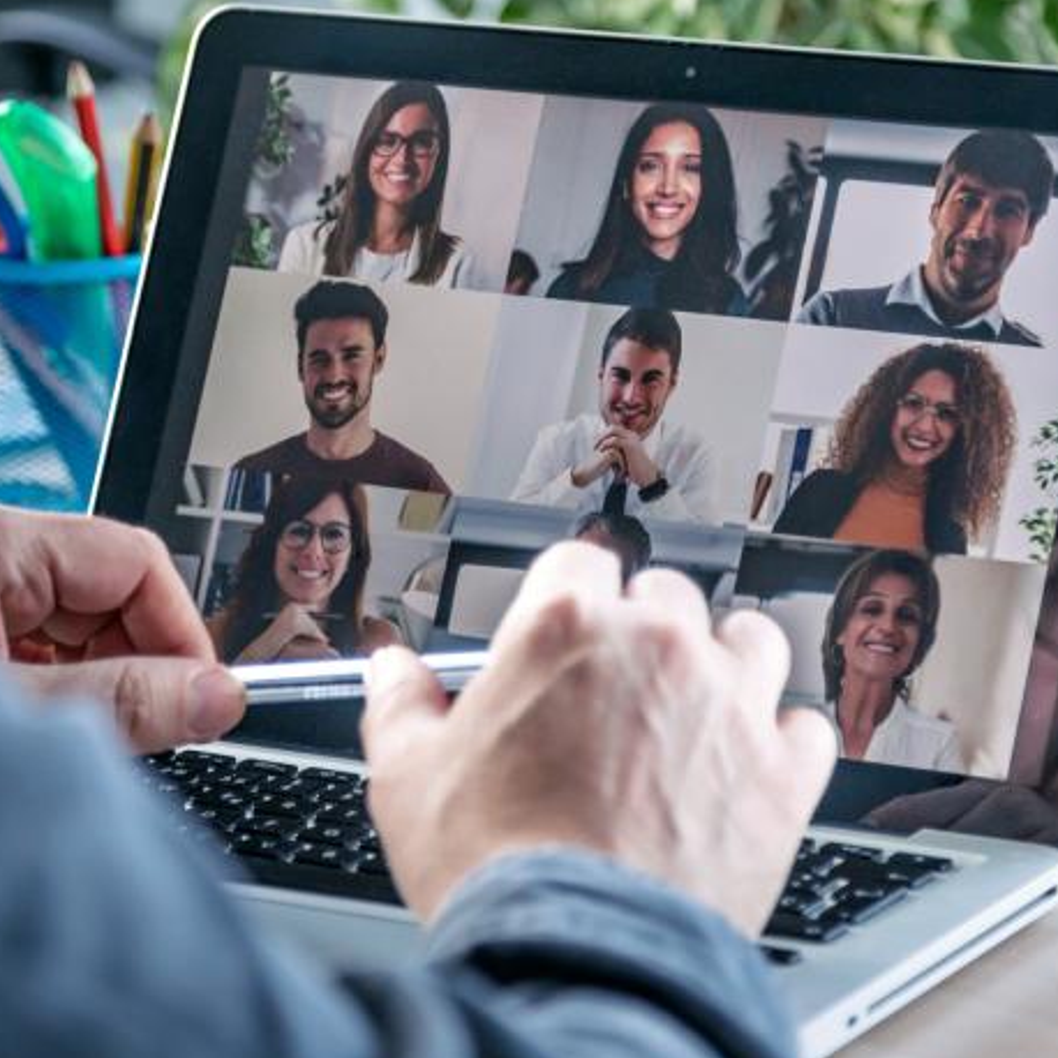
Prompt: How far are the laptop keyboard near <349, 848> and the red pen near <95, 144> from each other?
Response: 15 inches

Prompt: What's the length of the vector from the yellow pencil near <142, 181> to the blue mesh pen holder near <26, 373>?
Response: 3 inches

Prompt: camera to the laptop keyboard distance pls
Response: 44 inches

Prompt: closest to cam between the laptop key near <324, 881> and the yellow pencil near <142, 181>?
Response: The laptop key

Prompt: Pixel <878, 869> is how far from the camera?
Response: 43 inches

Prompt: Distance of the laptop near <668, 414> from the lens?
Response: 47 inches

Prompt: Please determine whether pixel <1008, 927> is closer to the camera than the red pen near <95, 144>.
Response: Yes

